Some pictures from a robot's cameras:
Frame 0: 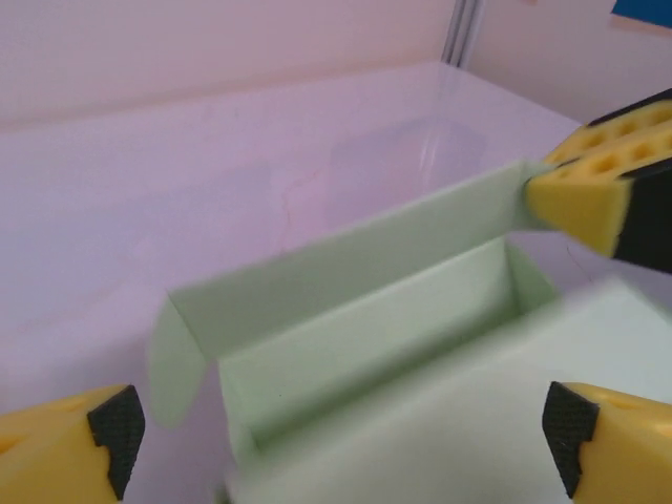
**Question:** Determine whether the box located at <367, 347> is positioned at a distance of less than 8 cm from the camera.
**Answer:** no

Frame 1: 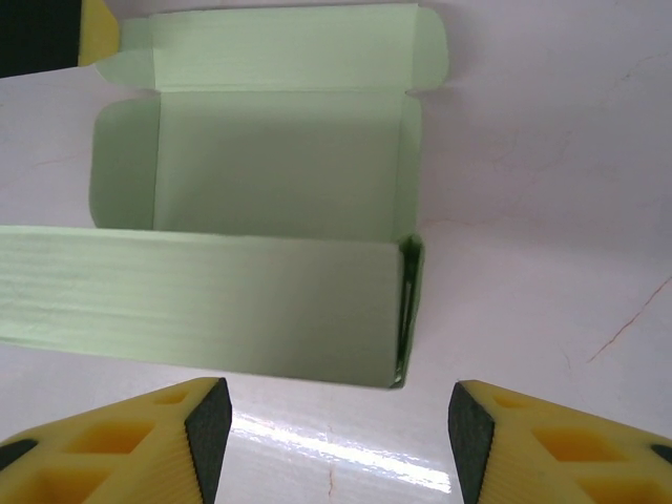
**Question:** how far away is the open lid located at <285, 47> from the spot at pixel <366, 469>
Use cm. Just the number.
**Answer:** 23.0

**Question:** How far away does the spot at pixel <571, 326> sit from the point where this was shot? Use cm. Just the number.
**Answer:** 20.0

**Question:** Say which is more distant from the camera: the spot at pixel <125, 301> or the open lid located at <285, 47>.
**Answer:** open lid located at <285, 47>

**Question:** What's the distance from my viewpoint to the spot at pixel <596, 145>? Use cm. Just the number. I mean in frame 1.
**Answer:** 20.0

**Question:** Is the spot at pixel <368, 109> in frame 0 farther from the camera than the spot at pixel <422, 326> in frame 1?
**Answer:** yes

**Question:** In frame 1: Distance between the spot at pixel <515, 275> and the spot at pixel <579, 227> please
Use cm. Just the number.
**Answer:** 3.8

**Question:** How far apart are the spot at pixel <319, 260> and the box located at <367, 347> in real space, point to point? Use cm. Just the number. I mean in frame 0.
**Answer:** 5.0

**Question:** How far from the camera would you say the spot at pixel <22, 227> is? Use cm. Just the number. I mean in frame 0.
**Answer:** 32.9

